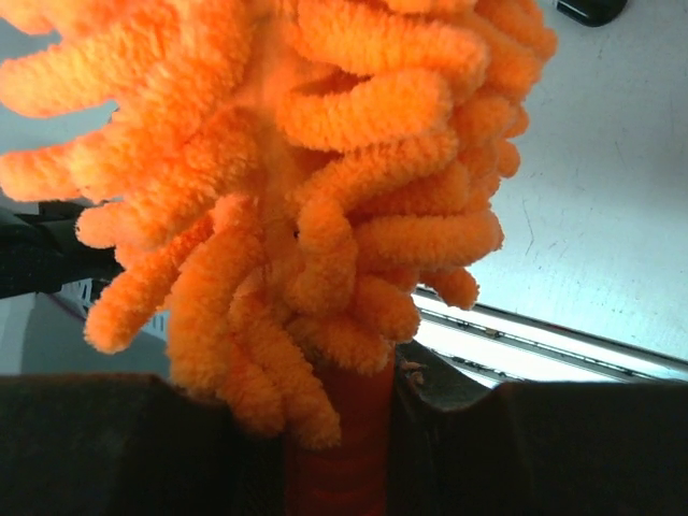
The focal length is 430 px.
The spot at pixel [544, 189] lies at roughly 27.7 centimetres from the camera.
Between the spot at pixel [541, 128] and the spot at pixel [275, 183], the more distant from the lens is the spot at pixel [541, 128].
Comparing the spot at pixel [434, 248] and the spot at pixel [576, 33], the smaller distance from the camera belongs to the spot at pixel [434, 248].
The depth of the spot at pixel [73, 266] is 39.6 centimetres.
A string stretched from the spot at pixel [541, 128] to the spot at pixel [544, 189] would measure 3.9 centimetres.
